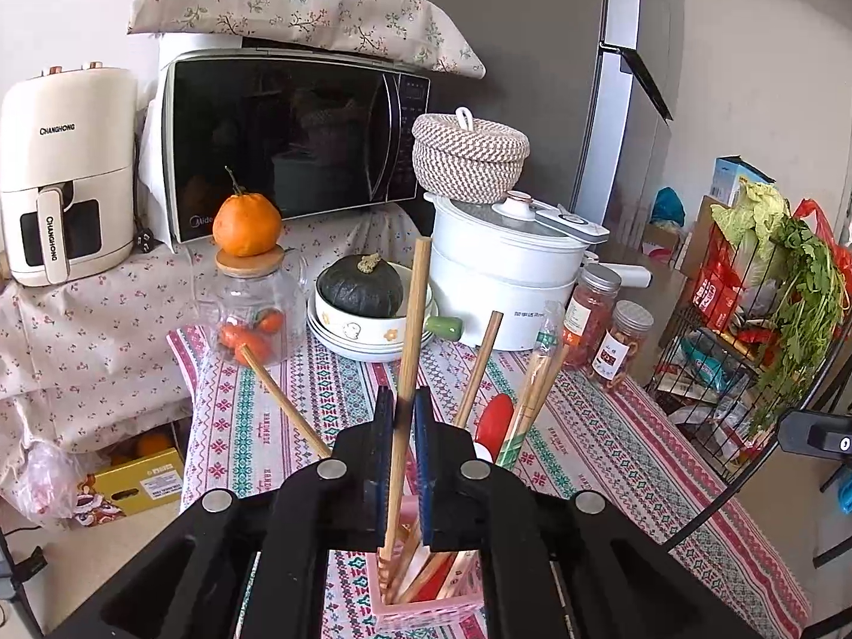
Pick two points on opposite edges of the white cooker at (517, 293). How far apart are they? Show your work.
Physical size ~ 21.6 cm
Opposite edges: (516, 192), (518, 349)
Size in the image = sqrt((518 - 516)**2 + (349 - 192)**2) = 157 px
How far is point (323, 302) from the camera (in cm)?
42.5
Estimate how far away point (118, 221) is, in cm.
39.4
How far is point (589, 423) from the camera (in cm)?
40.4
